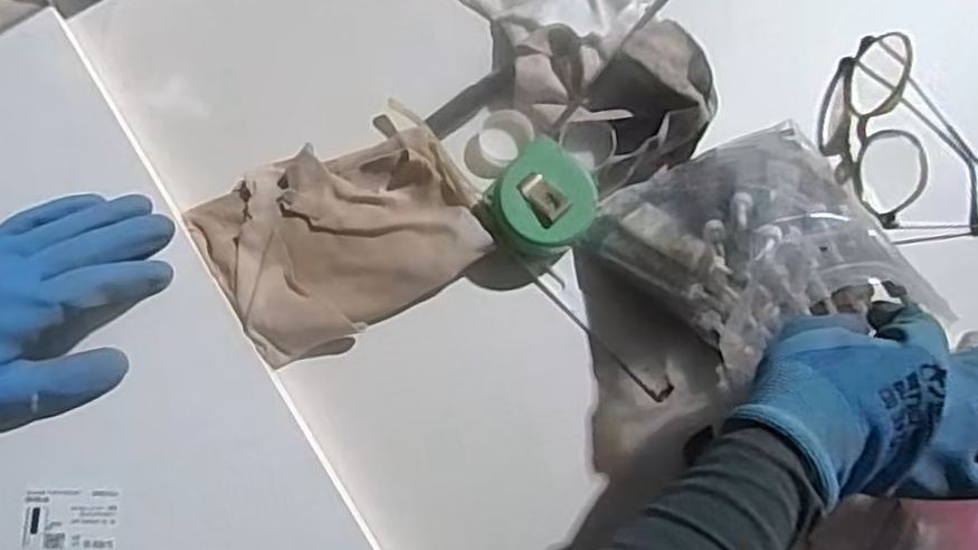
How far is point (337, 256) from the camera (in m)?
0.467
